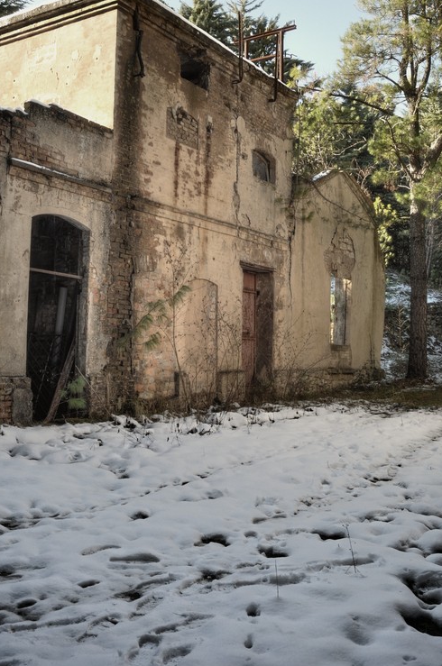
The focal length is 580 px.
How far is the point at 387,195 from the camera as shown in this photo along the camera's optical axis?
92.9 ft

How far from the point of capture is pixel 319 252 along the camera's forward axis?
560 inches

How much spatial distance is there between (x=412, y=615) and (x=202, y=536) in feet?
4.72

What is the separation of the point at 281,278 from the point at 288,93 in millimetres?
4248

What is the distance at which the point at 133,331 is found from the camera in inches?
349

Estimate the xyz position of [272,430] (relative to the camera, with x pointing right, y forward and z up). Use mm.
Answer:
(691, 7952, -1295)

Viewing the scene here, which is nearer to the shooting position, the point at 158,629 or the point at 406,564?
the point at 158,629

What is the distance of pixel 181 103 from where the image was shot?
32.6 feet

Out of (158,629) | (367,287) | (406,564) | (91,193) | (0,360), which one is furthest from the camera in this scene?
(367,287)

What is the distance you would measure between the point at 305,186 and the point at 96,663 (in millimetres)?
12372

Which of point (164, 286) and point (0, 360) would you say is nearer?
point (0, 360)

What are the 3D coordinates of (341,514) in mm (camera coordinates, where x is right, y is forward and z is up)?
(845, 4232, -1269)

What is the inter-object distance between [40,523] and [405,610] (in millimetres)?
2391

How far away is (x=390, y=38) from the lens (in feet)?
48.1

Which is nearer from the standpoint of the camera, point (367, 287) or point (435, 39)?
point (435, 39)

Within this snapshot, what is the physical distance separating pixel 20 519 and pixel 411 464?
12.2 ft

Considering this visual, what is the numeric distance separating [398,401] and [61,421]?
6777 millimetres

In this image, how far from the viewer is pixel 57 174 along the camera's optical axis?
7707mm

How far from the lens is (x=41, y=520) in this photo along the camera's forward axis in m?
4.04

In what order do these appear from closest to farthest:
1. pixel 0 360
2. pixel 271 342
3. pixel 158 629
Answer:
pixel 158 629 → pixel 0 360 → pixel 271 342

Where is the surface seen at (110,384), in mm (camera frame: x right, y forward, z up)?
(-1625, 8579, -746)

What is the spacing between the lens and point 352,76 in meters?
15.2

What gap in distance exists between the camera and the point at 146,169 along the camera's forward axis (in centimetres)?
921
